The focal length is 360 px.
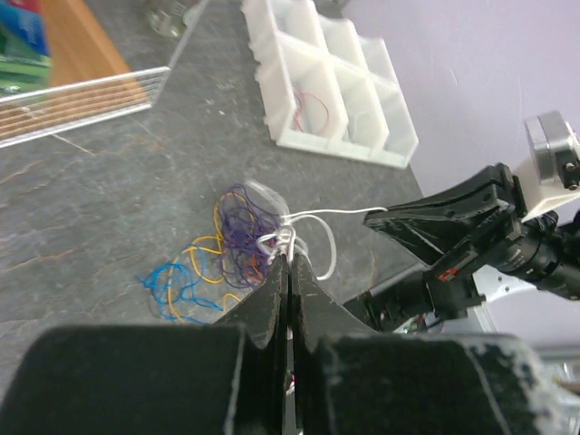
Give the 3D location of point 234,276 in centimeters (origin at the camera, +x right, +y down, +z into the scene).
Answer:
(-8.2, 7.8, 47.4)

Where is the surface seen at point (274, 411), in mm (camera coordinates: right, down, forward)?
(-4, 36, 65)

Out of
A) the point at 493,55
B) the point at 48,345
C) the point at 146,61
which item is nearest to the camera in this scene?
the point at 48,345

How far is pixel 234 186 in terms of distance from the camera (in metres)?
0.525

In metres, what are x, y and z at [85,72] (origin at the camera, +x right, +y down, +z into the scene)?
(-0.256, -0.177, 0.429)

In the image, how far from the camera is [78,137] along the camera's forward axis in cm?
41.1

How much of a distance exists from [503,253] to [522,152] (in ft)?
1.847

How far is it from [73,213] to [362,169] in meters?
0.534

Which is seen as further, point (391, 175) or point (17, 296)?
point (391, 175)

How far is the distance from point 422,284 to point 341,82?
1.412 feet

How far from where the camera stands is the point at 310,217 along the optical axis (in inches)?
23.68

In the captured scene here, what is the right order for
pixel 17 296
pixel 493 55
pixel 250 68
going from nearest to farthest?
pixel 17 296
pixel 250 68
pixel 493 55

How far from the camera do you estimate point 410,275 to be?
67.7 centimetres

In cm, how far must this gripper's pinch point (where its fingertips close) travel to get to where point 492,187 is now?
22.2

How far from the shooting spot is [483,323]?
0.831 m

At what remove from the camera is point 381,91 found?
2.600ft

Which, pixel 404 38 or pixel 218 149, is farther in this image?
pixel 404 38

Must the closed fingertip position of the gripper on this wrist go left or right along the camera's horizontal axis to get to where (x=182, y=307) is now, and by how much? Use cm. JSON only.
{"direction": "left", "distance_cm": 13.1}

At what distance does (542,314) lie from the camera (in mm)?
772

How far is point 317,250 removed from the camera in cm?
58.6

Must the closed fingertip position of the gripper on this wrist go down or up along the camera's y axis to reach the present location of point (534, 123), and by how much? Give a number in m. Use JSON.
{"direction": "up", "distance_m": 0.091}

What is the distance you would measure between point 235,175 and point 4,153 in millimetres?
270

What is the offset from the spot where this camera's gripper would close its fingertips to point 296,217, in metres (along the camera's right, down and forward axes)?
(0.004, -0.020, 0.428)

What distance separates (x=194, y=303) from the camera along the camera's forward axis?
1.408 ft

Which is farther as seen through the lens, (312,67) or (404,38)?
(404,38)

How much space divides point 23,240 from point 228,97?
0.359 meters

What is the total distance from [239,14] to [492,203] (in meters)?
0.602
